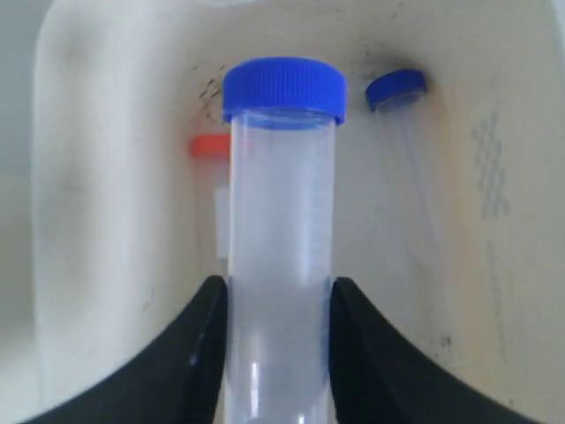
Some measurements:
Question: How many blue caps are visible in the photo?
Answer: Two blue caps.

Question: Give an estimate of the distance between the surface at (218, 228) and the orange tube at (210, 146). Report lengths in centimeters. Answer in JSON.
Answer: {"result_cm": 5.1}

Question: What's the distance to the orange tube at (210, 146) from the camera position (centimeters)? Answer in JSON.
Answer: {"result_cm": 27.2}

Question: How far does the surface at (361, 336) lie from the point of view of this shot (centimeters)? Answer in JSON.
Answer: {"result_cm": 8.6}

Question: how far away is the surface at (428, 283) from the camera in this shot
Report lengths in centimeters. Answer in JSON.
Answer: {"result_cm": 26.2}

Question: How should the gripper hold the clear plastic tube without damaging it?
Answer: It should hold the tube upright around its body with a gentle but secure grip.

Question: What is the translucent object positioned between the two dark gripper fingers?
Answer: It is a plastic tube with a screw cap, resembling a laboratory centrifuge tube.

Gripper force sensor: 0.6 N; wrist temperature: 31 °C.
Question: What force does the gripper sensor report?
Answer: The gripper force sensor reports 0.6 N.

